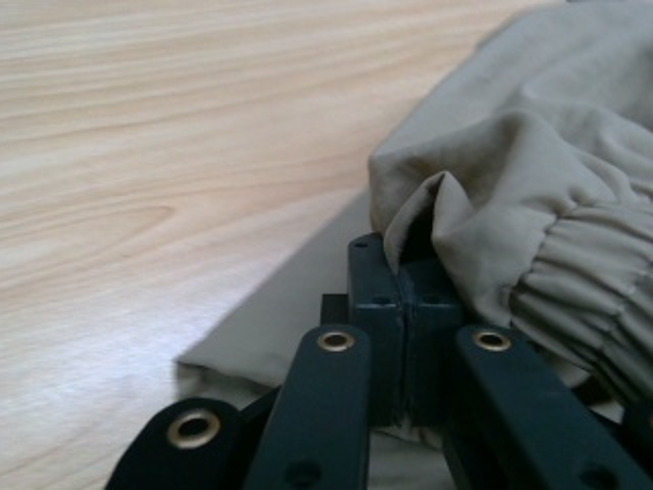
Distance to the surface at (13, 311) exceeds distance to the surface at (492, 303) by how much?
6.5 centimeters
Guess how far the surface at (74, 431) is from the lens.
13.5 centimeters
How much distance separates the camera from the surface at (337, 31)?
23.2 centimeters
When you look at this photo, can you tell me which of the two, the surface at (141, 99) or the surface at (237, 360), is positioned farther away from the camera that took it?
the surface at (141, 99)
